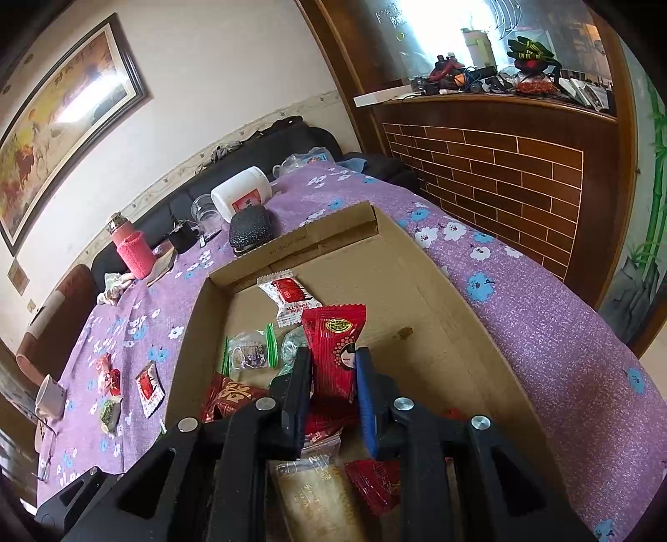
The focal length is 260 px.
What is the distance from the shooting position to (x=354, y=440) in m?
0.122

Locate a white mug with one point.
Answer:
(50, 396)

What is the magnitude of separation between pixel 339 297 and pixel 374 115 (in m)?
1.292

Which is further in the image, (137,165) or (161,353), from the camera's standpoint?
(137,165)

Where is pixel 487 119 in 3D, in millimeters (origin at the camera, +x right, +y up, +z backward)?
(458, 490, -518)

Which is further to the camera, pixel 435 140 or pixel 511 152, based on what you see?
pixel 435 140

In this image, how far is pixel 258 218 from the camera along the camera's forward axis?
0.358 m

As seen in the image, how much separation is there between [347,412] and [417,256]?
4.87 inches

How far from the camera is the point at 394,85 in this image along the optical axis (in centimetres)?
103.2

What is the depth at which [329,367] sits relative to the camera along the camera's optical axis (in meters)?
0.117

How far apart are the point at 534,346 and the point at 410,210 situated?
19.0 cm

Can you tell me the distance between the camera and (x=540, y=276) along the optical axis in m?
0.147

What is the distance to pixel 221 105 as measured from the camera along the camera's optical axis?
123.5 cm

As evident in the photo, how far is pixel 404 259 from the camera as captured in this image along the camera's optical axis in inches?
8.56

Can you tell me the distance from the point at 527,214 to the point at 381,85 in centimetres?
102.1

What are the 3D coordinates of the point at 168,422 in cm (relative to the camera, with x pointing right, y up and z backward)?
(-11.7, -9.8, -13.9)

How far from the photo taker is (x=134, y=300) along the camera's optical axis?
45.8 cm

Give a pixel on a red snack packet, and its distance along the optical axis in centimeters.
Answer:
(334,350), 12.1 centimeters

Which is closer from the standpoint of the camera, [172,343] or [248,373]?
[248,373]
